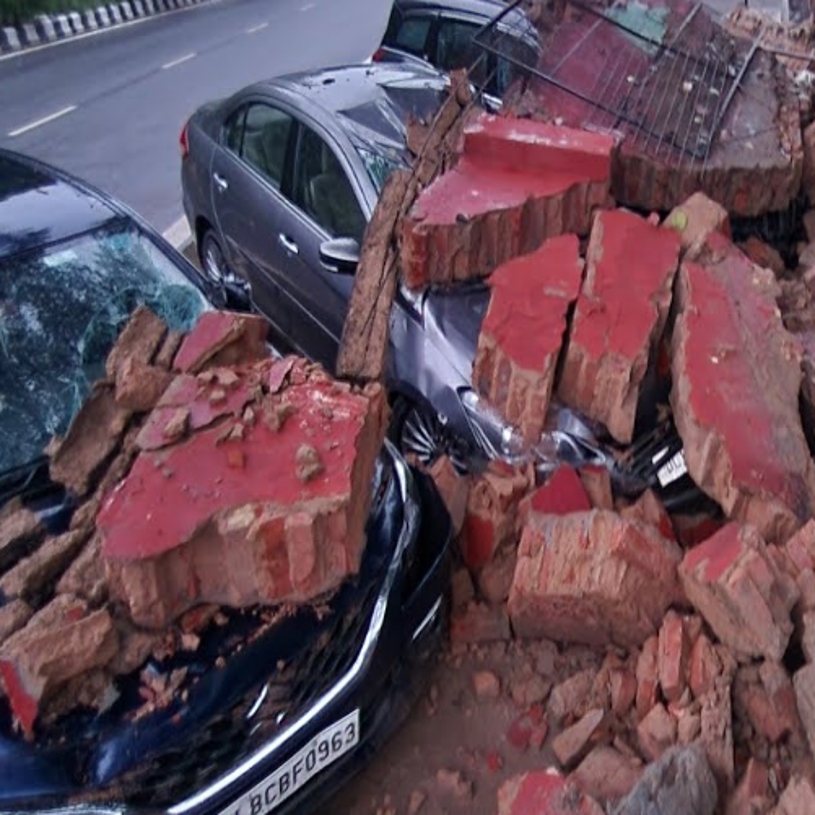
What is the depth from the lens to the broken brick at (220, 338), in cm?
323.0
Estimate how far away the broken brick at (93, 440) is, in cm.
293.6
